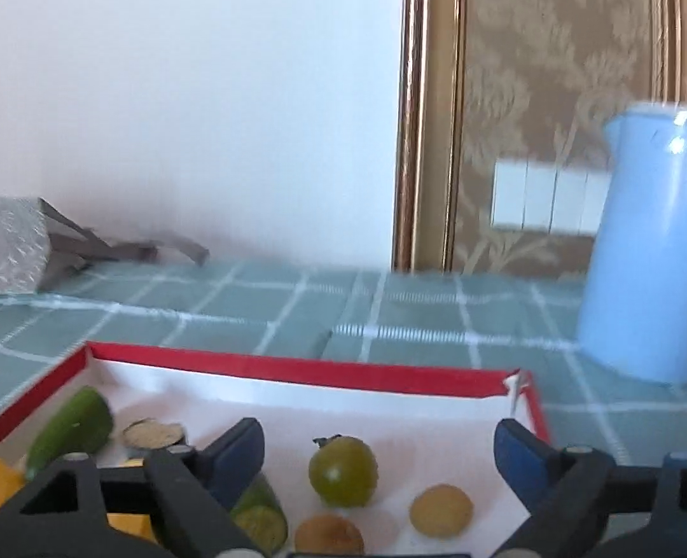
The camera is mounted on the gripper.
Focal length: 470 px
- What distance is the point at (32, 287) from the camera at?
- 49 cm
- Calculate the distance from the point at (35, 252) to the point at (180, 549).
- 57 cm
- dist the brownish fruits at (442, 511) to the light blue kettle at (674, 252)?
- 29 cm
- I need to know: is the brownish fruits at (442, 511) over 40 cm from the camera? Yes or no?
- no
